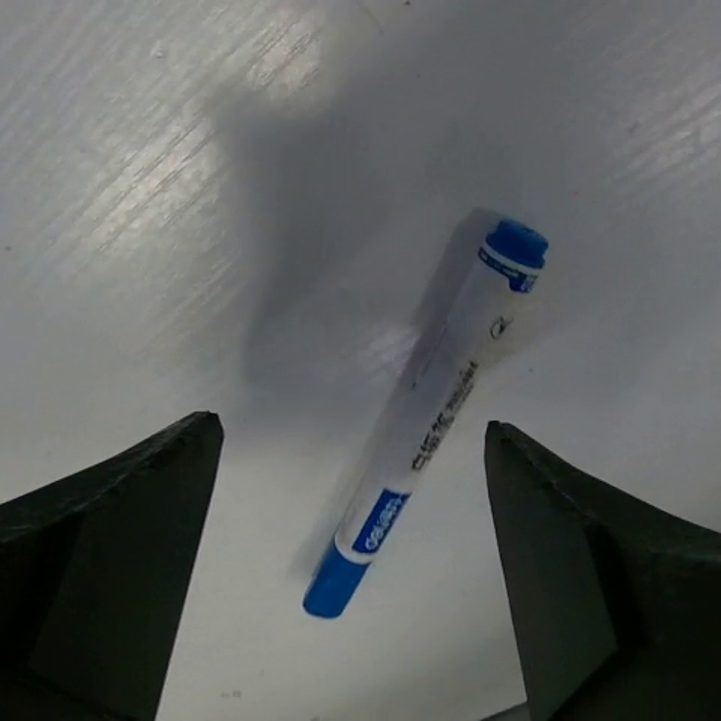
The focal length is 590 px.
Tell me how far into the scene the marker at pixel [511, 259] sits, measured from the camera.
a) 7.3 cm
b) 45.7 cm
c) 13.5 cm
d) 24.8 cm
c)

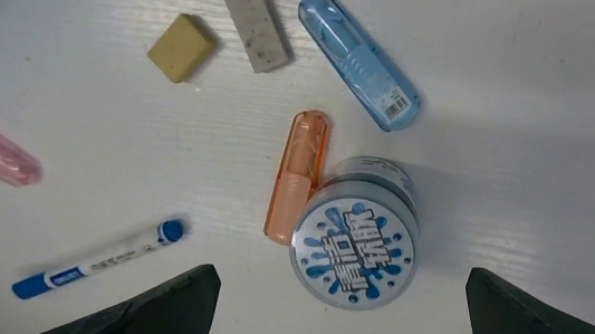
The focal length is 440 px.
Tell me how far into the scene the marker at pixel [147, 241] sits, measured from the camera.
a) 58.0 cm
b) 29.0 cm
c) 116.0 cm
b)

